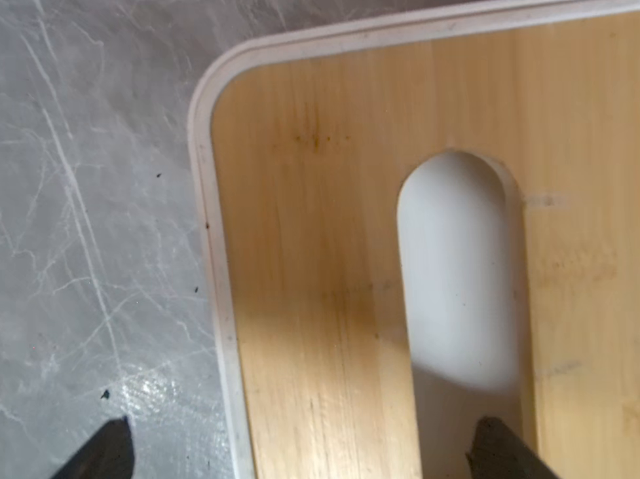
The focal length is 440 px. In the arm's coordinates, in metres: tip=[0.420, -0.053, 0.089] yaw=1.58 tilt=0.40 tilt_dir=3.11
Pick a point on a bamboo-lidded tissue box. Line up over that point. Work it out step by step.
Bamboo-lidded tissue box: pixel (562, 91)
Spot straight below the gripper: (305, 401)
Gap right in the image ~ 0.061 m
Gap up in the image ~ 0.072 m
Image right, in the arm's axes = (cos(yaw), sin(yaw)) = (cos(1.58), sin(1.58)) = (-0.009, 1.000)
Image up, in the arm's axes = (-sin(yaw), cos(yaw)) = (-1.000, -0.009)
Move = gap right * image right + gap up * image up = 0.061 * (-0.009, 1.000) + 0.072 * (-1.000, -0.009) = (-0.073, 0.060) m
New position = tip + move = (0.420, -0.053) + (-0.073, 0.060) = (0.347, 0.007) m
Distance to move = sqrt((-0.073)**2 + 0.060**2) = 0.094 m
Lined up before moving (within 0.02 m)? 0.094 >= 0.02, so no
